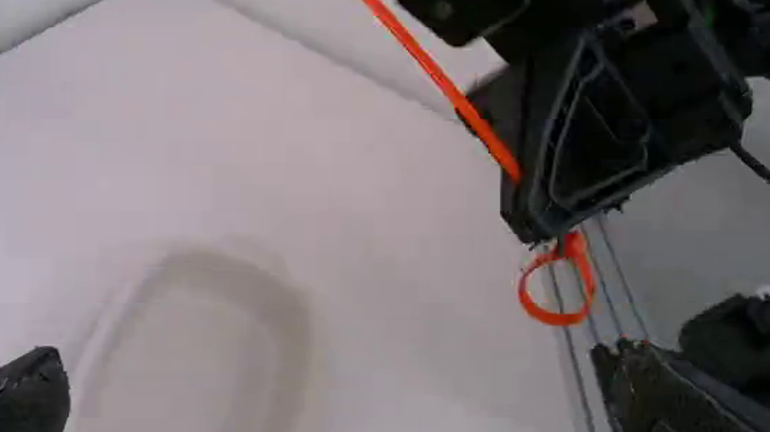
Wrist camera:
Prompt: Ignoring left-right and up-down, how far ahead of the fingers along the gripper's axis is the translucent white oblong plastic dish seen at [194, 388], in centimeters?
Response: roughly 21.4 centimeters

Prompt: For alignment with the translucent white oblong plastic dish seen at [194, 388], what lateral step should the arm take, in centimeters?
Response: left: 10.2 centimeters

